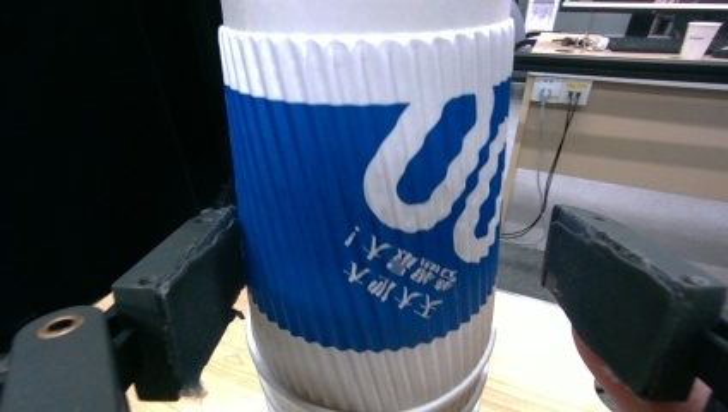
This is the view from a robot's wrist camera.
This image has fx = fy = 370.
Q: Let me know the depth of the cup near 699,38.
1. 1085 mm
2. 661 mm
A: 1
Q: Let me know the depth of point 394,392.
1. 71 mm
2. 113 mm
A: 1
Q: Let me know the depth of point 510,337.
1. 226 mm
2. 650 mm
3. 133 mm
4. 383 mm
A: 4
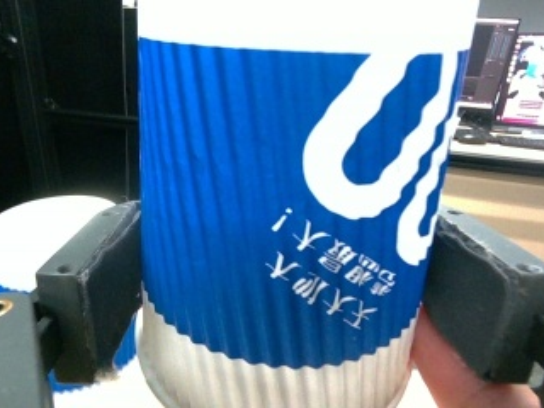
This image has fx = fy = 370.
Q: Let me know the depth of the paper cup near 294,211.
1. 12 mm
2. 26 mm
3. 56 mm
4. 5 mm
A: 3
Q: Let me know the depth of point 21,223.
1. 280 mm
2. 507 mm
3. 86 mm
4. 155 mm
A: 4
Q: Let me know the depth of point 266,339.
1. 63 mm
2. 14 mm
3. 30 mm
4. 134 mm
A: 1
